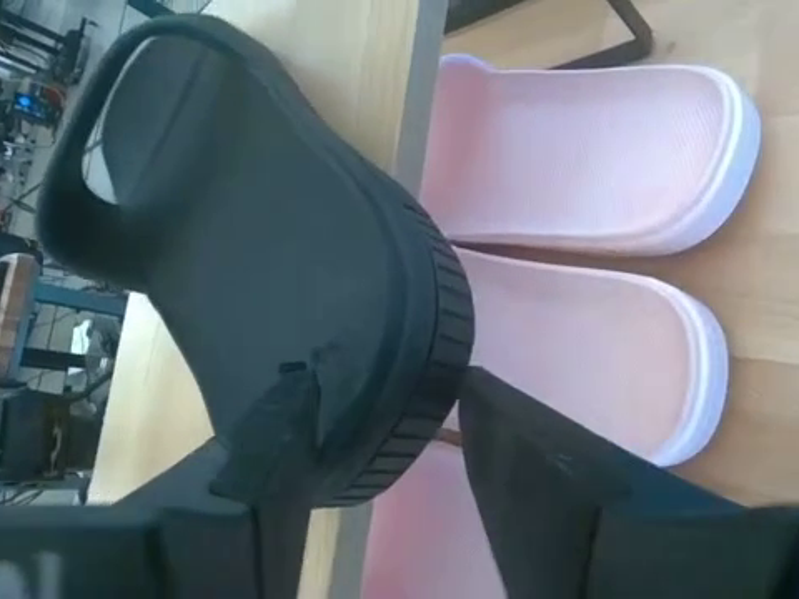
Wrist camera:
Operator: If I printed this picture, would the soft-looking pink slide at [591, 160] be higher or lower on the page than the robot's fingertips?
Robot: higher
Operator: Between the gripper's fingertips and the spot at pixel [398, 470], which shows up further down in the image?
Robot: the spot at pixel [398, 470]
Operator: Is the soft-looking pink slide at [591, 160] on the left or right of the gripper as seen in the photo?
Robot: right
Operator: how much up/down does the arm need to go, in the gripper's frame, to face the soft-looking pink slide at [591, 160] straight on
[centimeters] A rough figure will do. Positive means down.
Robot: -3
